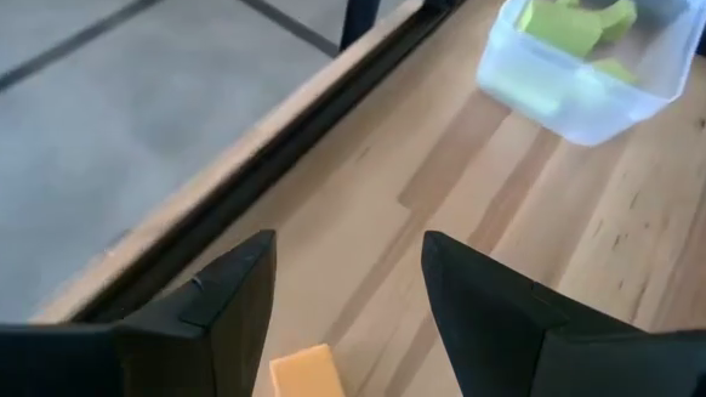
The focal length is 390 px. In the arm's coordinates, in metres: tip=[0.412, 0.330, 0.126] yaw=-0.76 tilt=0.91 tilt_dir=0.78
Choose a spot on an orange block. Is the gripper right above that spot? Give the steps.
Orange block: pixel (306, 378)
Where the gripper would land: (327, 342)
Gap right in the picture ≈ -0.013 m
Gap up in the picture ≈ -0.022 m
Picture right, in the arm's axes = (cos(yaw), sin(yaw)) = (cos(-0.76), sin(-0.76)) = (0.725, -0.689)
Picture up, in the arm's axes = (-sin(yaw), cos(yaw)) = (0.689, 0.725)
Move = gap right × picture right + gap up × picture up = -0.013 × (0.725, -0.689) + (-0.022) × (0.689, 0.725) = (-0.025, -0.007) m
Goal = tip + move = (0.412, 0.330) + (-0.025, -0.007) = (0.387, 0.323) m
Distance to move = √((-0.025)² + (-0.007)²) = 0.026 m
Lined up (within 0.02 m)? 0.026 ≥ 0.02, so no
